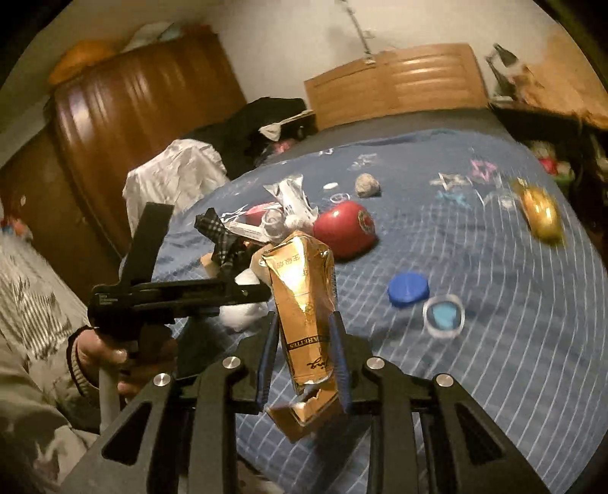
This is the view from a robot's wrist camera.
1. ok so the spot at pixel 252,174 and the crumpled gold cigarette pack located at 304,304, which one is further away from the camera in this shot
The spot at pixel 252,174.
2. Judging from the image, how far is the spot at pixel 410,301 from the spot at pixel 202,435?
188 mm.
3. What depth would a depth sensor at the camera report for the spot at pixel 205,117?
1887 mm.
